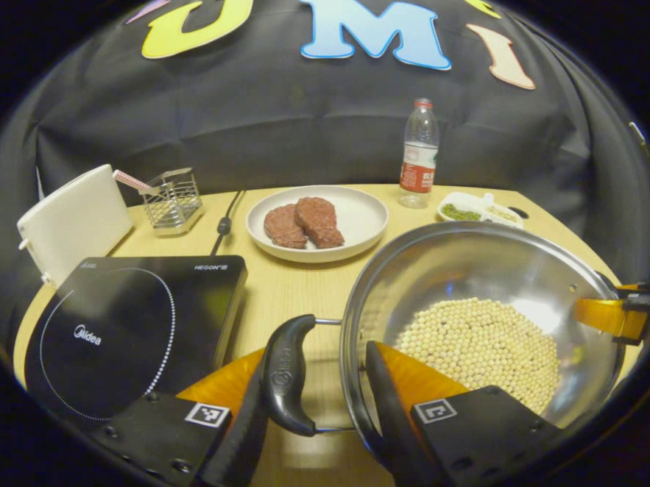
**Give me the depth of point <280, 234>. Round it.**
0.33 meters

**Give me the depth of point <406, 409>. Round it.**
0.07 meters

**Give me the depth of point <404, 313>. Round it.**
0.20 meters

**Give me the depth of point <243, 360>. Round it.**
0.11 meters

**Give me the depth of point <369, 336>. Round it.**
0.17 meters

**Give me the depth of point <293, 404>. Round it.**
0.08 meters

